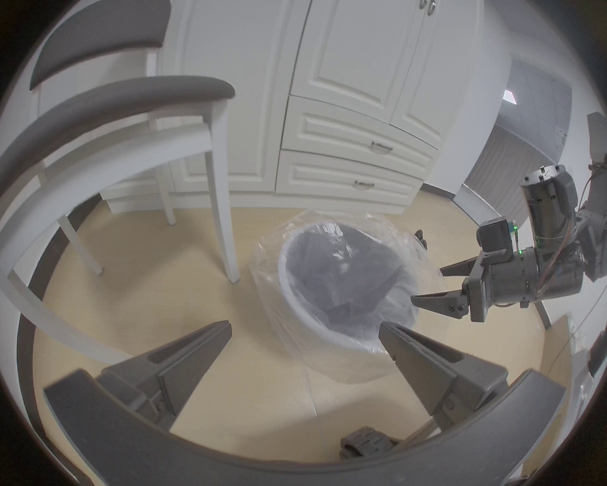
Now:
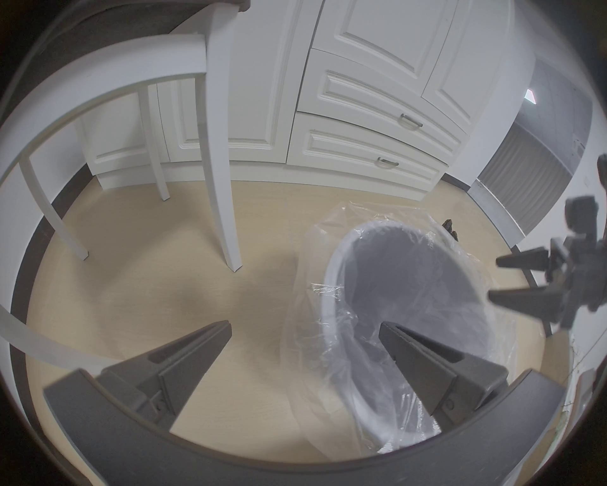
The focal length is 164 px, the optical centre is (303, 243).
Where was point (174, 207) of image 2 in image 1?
[181, 231]
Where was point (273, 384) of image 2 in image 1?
[266, 372]
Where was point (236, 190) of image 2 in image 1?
[234, 216]
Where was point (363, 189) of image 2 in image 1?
[345, 209]
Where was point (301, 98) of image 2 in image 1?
[284, 138]
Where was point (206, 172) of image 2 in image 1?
[214, 213]
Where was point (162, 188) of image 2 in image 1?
[169, 214]
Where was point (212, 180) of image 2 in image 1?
[218, 216]
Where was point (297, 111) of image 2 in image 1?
[281, 149]
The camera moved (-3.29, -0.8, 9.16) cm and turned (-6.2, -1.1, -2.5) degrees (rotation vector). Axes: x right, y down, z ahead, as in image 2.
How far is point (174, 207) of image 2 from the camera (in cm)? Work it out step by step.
Same point in image 1: (181, 231)
Lens distortion: too large to triangulate
Depth: about 42.3 cm
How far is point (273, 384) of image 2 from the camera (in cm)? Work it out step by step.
Same point in image 1: (266, 372)
Lens distortion: too large to triangulate
Depth: about 23.4 cm
